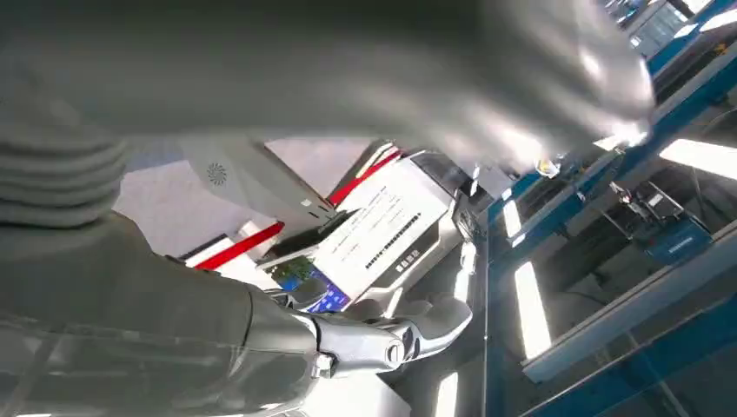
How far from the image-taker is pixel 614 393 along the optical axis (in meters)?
2.118

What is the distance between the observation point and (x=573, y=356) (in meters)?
2.451

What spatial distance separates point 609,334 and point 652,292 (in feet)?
1.212

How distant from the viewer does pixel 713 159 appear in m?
2.621

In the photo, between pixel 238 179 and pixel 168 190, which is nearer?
pixel 238 179

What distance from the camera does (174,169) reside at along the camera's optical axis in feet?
7.608

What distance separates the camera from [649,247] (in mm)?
2011

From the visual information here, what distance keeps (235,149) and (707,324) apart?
245.4cm

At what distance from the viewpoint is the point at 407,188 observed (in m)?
6.849

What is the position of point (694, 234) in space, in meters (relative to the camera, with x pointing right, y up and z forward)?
(1.656, -0.120, 1.891)

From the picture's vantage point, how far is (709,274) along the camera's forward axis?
2.048m

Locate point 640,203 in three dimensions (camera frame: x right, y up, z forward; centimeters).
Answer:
(150.4, 4.2, 206.0)

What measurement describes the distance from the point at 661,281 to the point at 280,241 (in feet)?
7.097

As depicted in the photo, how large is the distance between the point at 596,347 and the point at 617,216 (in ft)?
2.801

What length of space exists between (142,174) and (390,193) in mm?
5016

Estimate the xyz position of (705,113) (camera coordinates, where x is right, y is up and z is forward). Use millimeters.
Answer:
(3094, 903, 3426)

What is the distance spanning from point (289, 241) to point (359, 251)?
17.131ft

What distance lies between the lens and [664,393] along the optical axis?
210.2 cm

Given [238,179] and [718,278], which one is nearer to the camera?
[238,179]

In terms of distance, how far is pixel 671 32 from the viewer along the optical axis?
16.755 feet
